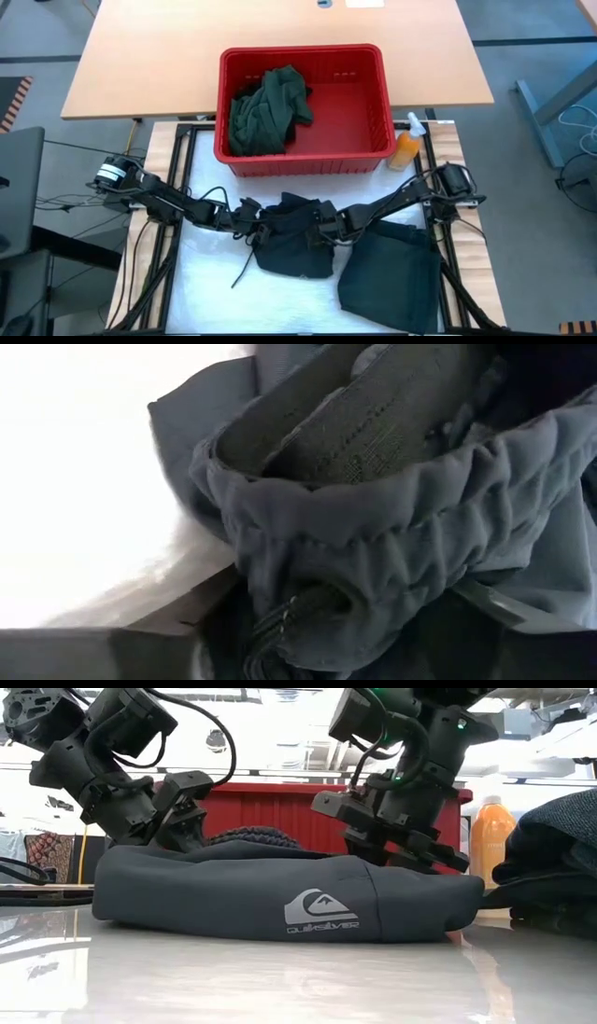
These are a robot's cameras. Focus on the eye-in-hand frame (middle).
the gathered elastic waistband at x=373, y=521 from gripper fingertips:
4.9 centimetres.
